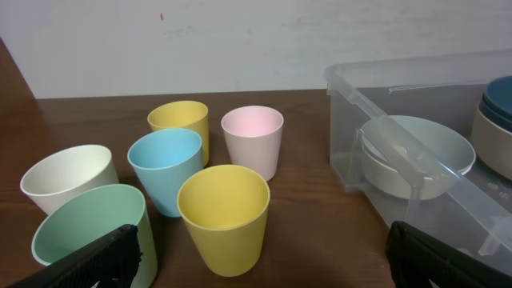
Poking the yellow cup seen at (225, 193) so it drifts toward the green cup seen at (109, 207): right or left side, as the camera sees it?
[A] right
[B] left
A
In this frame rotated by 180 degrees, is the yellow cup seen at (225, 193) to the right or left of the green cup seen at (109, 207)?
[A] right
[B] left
B
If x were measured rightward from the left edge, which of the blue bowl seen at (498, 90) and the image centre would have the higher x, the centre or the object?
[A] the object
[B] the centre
A
